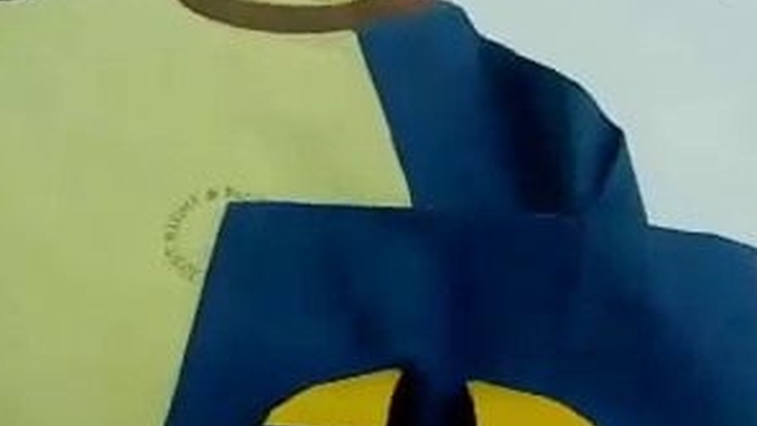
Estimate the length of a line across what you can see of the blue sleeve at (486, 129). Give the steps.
True size ≈ 6.3 cm
Endpoints: (398, 155), (589, 99)
Size in pixels = √((589 − 398)² + (155 − 99)²) = 199 px
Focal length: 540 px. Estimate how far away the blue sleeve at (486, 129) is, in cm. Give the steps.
Depth = focal length × true size ÷ size in pixels = 540 × 6.3 ÷ 199 = 17.1 cm
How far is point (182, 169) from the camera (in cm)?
15.8
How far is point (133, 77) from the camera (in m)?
0.185
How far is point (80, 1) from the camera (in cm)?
21.8
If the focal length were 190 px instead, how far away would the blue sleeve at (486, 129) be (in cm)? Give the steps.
Depth = focal length × true size ÷ size in pixels = 190 × 6.3 ÷ 199 = 6.0 cm
